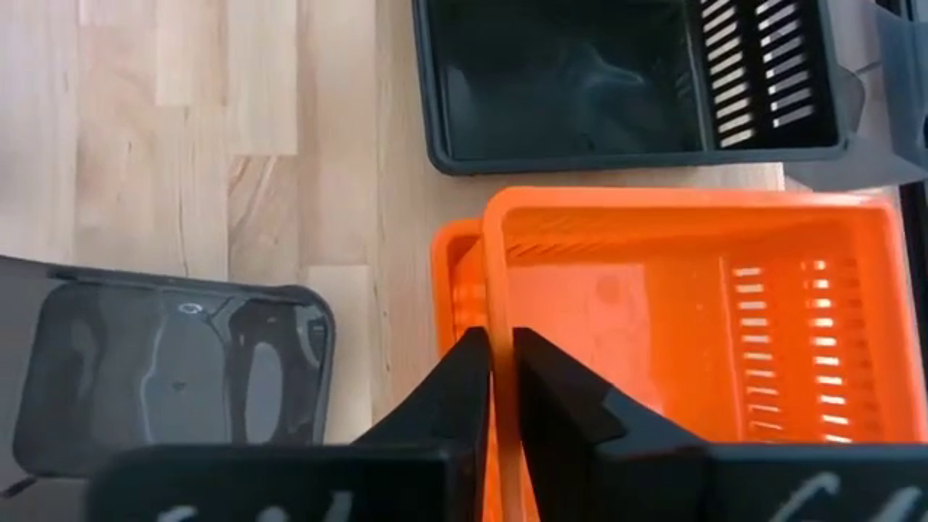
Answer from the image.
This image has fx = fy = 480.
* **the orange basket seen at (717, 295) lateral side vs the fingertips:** Right
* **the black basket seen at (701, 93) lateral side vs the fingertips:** Right
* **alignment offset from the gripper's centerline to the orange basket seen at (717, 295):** 10 cm to the right / 3 cm down
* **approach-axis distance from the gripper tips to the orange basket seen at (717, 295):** 9 cm
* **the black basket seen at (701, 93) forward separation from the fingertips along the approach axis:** 15 cm
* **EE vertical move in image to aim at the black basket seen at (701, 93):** Up
